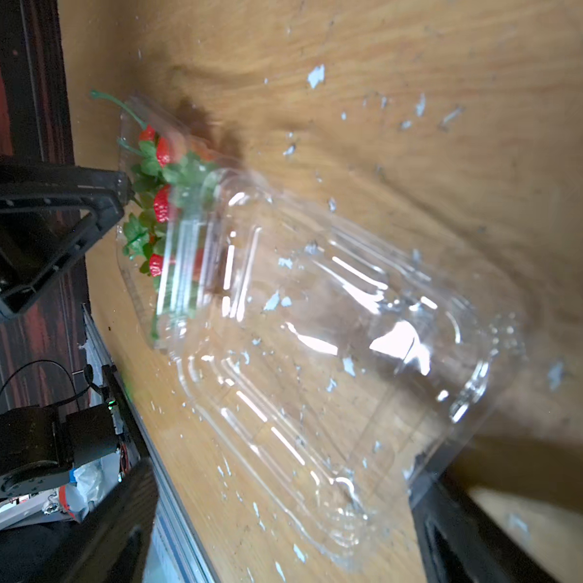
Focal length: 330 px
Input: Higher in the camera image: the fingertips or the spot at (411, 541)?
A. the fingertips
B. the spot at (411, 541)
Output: A
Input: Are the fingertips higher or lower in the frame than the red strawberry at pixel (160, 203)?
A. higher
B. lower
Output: B
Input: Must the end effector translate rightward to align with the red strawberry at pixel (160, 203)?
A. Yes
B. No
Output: B
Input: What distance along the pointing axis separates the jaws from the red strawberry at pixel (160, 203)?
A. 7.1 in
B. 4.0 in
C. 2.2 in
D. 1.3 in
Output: B
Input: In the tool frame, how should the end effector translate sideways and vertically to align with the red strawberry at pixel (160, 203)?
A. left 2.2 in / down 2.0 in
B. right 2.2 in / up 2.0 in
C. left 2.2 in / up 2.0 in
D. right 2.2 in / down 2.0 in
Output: C
